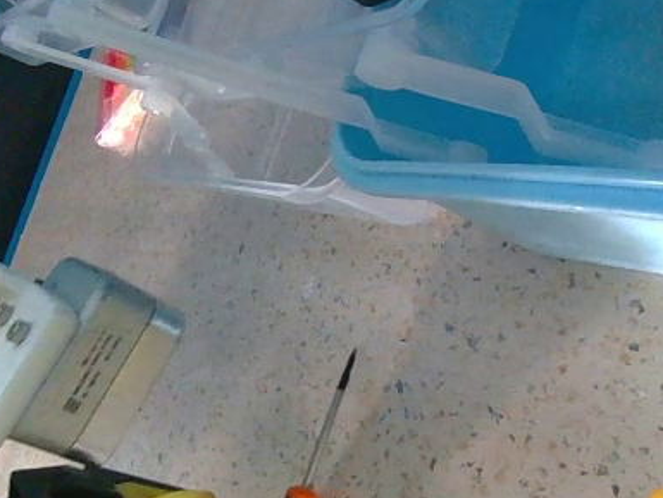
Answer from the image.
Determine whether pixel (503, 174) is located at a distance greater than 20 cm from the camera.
no
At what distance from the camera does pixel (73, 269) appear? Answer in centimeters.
~16.4 cm
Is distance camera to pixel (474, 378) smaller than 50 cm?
yes
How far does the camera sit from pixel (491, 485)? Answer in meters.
~0.180 m
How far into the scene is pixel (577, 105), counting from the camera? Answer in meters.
~0.196 m
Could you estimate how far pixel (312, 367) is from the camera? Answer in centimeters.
~25.8 cm
